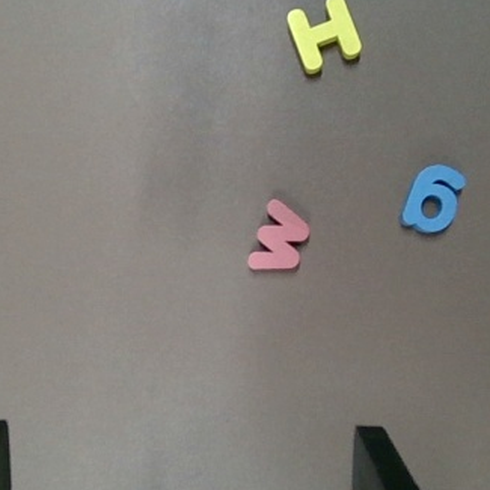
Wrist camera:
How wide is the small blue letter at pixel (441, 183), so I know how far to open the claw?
Something like 0.9 in.

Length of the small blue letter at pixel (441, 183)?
It comes to about 1.4 in.

